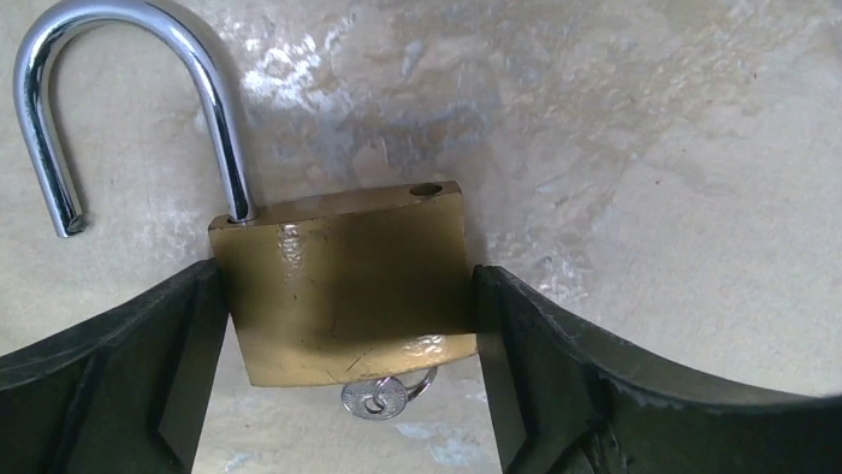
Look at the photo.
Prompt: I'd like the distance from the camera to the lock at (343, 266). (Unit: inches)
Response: 5.1

